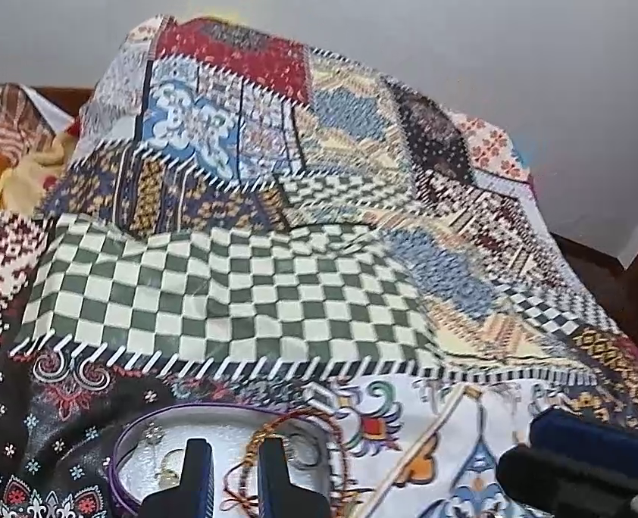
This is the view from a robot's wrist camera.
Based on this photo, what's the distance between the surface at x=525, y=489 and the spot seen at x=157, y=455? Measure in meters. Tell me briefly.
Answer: Somewhere around 0.153 metres.
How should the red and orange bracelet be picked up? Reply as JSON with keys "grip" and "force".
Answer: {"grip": "pinch one side of the loop", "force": "gentle"}
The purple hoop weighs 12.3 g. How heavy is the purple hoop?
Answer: 12.3 g
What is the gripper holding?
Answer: Nothing clearly visible
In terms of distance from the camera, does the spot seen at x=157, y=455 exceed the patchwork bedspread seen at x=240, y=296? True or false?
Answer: False
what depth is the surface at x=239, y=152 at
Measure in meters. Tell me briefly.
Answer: Around 0.558 metres.
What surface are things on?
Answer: A patterned patchwork fabric cover
